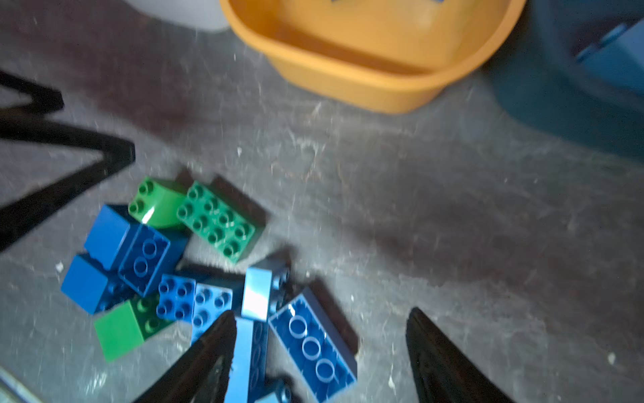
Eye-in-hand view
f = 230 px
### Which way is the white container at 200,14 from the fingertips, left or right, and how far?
Estimate: 8.9 centimeters to the left.

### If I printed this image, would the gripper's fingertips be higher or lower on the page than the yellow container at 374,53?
The gripper's fingertips are lower in the image.

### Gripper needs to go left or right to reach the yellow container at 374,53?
Right, I think.

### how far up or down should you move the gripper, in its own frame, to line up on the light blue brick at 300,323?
The gripper's vertical error to the light blue brick at 300,323, expressed in its own frame, is 6.3 centimeters down.

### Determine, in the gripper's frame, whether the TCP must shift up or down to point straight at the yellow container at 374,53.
For pointing at the yellow container at 374,53, the required vertical shift in the gripper frame is up.

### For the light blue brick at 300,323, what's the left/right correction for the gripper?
Roughly 1.1 centimeters to the left for the light blue brick at 300,323.

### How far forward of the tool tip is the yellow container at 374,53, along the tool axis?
The yellow container at 374,53: 14.2 centimeters.

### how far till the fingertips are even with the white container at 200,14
It's 15.6 centimeters.

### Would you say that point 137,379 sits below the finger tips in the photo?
Yes.

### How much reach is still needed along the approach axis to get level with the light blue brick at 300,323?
Estimated 4.5 centimeters.

